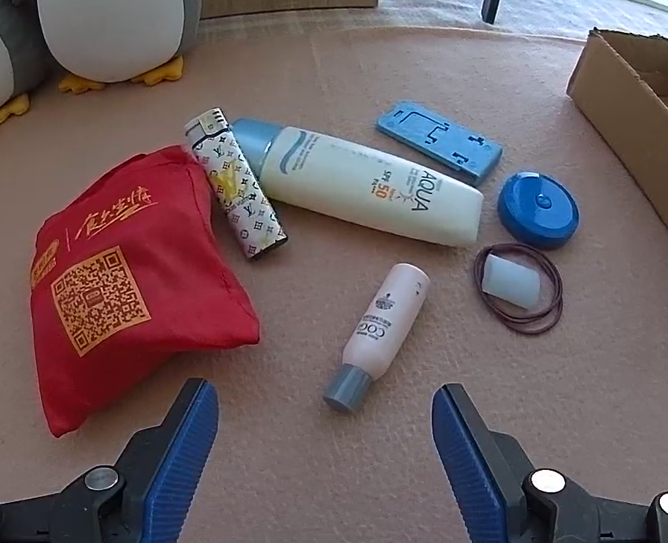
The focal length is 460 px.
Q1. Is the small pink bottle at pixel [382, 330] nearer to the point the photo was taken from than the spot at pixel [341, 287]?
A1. yes

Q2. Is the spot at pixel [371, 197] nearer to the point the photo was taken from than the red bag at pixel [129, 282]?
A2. no

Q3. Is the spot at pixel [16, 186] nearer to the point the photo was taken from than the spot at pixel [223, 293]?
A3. no

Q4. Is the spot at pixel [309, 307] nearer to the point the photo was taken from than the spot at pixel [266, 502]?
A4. no

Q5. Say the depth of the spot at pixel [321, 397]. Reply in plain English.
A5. The spot at pixel [321, 397] sits 7.5 in from the camera.

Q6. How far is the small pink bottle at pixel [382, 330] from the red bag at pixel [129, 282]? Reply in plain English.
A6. The distance of the small pink bottle at pixel [382, 330] from the red bag at pixel [129, 282] is about 4.1 in.

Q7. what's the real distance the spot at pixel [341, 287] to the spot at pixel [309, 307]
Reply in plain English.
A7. A straight line from the spot at pixel [341, 287] to the spot at pixel [309, 307] would be 0.7 in long.

